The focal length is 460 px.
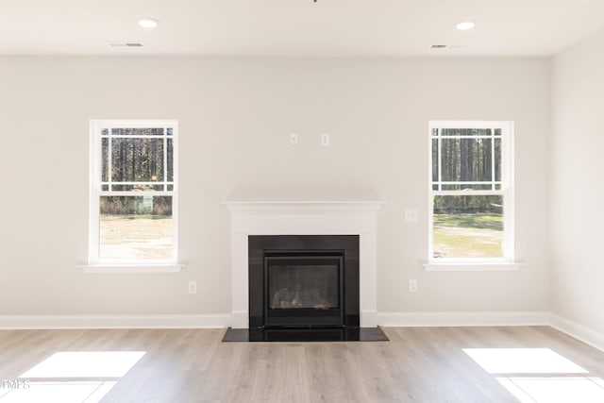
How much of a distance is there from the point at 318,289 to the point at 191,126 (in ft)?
6.53

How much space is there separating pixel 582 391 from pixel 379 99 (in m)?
2.89

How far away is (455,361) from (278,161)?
7.65 feet

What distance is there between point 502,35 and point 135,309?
4135mm

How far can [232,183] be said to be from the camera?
14.7 ft

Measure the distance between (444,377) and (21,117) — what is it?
4.37m

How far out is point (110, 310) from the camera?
14.6 feet

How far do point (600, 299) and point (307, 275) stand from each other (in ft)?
8.24

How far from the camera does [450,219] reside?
4.66 m

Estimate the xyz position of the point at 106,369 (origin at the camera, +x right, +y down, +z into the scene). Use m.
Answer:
(-1.41, 1.21, 3.32)

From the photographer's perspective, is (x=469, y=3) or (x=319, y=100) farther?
(x=319, y=100)

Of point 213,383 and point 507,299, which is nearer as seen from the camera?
point 213,383

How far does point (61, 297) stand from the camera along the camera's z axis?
443 centimetres

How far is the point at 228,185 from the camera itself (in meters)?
4.48

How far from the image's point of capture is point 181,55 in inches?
174

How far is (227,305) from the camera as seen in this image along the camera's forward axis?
449 cm

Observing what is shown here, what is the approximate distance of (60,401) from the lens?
280cm

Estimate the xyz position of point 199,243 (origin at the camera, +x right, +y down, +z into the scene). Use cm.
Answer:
(-99, 41, 447)

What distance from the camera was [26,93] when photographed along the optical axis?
4426mm

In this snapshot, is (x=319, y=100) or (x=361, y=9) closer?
(x=361, y=9)

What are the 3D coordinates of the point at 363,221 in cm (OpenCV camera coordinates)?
(58, 19, 436)
